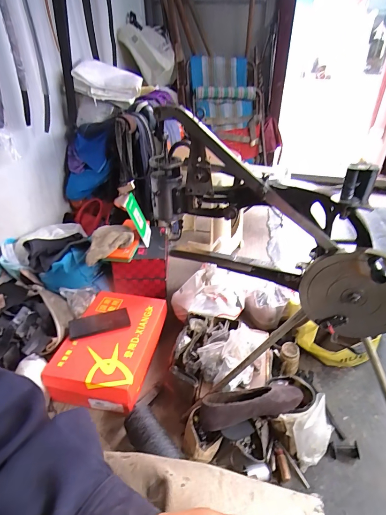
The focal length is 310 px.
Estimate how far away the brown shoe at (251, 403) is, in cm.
69.3
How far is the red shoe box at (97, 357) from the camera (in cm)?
85.8
